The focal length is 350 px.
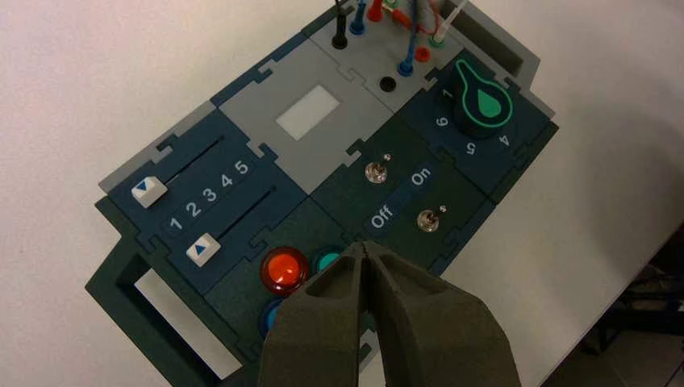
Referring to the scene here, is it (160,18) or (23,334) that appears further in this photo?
(160,18)

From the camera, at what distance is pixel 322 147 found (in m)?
0.27

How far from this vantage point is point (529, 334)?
32.2 centimetres

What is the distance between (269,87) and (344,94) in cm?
6.0

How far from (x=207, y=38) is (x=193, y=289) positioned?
28.5 cm

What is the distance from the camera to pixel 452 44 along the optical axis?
310 millimetres

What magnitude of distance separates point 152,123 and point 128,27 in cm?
12.1

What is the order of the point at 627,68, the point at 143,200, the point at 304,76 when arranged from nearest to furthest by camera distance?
the point at 143,200, the point at 304,76, the point at 627,68

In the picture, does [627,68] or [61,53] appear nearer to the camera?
[61,53]

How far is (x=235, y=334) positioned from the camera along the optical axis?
0.23 meters

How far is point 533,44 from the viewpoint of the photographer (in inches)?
16.37

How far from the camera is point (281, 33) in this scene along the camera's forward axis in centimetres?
39.5

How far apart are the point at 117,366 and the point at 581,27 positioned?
615mm

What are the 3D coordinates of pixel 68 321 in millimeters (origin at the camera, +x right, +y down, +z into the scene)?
(-229, 108, 291)

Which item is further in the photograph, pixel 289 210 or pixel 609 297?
pixel 609 297

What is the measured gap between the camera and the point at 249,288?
0.767 feet

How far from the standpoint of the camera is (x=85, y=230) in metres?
0.31

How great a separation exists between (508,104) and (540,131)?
0.151 ft

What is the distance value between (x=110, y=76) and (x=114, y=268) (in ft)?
0.76

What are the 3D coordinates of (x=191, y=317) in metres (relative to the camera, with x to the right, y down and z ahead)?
(-0.125, 0.104, 0.291)

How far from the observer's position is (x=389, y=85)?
0.29m

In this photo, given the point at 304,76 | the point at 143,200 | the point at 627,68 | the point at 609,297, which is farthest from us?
the point at 627,68

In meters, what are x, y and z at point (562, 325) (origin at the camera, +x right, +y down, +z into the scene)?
(0.210, 0.125, 0.328)
